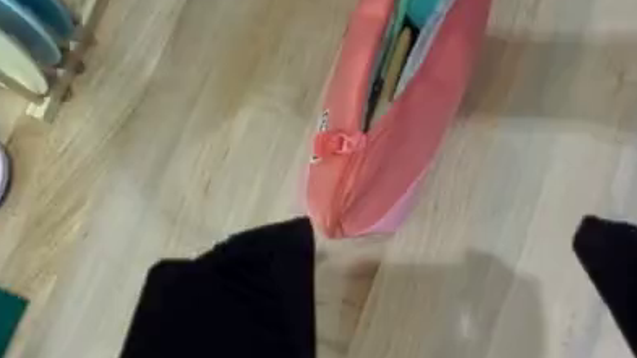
estimated depth of the plate rack (cm):
47.8
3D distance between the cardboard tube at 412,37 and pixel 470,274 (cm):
Not in this picture.
